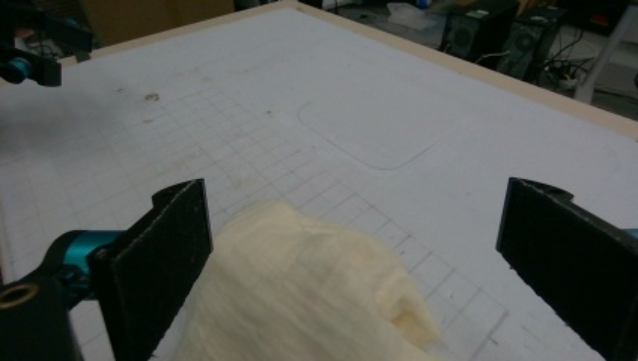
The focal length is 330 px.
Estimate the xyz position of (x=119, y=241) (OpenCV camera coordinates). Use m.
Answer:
(-0.038, 0.012, 0.062)

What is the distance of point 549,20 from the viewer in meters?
1.46

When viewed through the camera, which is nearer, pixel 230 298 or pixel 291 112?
pixel 230 298

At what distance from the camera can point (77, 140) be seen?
13.57 inches

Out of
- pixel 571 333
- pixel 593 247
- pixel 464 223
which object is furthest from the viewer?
pixel 464 223

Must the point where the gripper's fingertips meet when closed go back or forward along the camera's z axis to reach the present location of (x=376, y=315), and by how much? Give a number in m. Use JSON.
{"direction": "forward", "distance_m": 0.043}

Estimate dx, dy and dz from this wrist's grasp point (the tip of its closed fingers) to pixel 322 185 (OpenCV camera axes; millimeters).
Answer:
(-5, -2, 174)

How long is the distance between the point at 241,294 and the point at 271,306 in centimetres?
1.5

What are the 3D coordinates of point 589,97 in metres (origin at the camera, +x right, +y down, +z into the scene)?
(1.264, -0.388, 1.516)

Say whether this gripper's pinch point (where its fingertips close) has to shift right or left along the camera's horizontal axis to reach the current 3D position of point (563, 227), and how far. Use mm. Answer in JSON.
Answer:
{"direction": "right", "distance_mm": 46}

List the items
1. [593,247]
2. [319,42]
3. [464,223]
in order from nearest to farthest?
[593,247]
[464,223]
[319,42]

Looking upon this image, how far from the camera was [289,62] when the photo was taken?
0.47m

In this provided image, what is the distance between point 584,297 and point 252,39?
55.4cm

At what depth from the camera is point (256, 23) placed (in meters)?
0.59

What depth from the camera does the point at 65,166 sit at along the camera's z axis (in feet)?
1.03

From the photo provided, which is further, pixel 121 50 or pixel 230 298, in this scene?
pixel 121 50

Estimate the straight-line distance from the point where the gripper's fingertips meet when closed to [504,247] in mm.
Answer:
50

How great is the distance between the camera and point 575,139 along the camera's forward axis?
1.071ft

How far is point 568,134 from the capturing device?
0.33 meters

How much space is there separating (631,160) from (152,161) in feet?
1.48

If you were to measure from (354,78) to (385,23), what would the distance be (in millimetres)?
1834

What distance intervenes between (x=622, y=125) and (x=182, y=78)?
51.6cm

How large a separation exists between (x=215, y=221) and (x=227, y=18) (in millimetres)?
566

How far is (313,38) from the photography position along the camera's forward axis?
0.53 m

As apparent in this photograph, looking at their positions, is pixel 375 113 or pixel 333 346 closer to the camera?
pixel 333 346

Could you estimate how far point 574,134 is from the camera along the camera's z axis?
1.084 ft

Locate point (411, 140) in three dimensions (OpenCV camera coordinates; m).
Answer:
(0.094, -0.040, 0.330)
